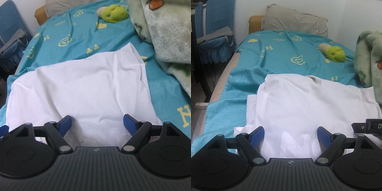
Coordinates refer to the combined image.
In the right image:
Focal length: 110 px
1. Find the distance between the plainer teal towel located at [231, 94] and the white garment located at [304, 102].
about 7.8in
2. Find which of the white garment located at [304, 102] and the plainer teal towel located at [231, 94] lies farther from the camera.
the plainer teal towel
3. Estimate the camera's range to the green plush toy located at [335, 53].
about 21.7in
